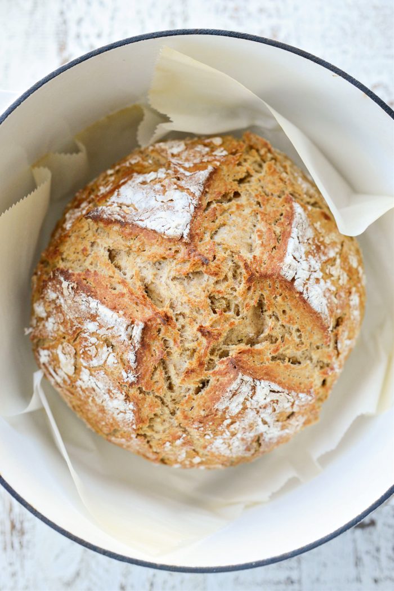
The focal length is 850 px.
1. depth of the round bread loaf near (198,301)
48.9 centimetres or so.
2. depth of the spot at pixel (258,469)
57.1 centimetres or so.
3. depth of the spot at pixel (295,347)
50.4 centimetres or so.
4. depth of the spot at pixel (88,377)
50.6 centimetres or so.
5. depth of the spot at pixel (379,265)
55.7 centimetres or so.
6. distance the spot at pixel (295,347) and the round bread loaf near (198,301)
They're about 6.6 centimetres apart.
